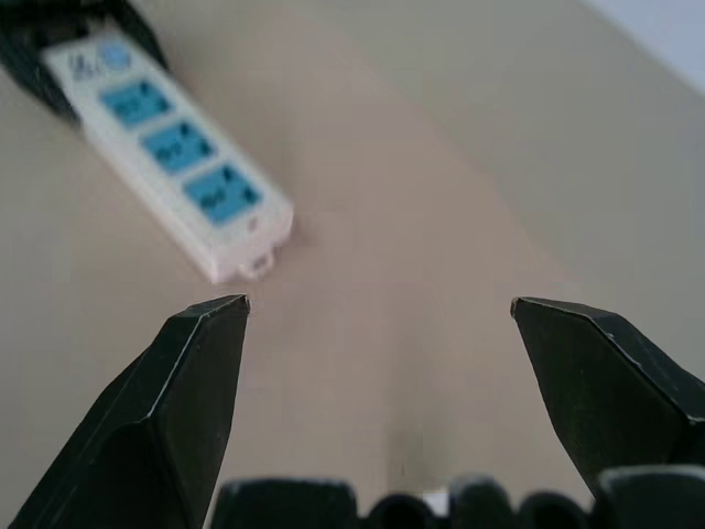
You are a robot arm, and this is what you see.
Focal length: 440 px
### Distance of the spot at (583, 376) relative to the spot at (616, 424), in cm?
Around 1.0 cm.

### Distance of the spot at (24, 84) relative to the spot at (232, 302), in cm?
Around 25.2 cm.

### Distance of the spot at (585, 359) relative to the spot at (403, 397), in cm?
Around 17.1 cm.

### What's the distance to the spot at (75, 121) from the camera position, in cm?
I'd say 25.4 cm.

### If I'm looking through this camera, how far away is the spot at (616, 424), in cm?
Somewhere near 6.9 cm.

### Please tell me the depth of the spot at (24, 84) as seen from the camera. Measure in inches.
I'd estimate 9.8 in.

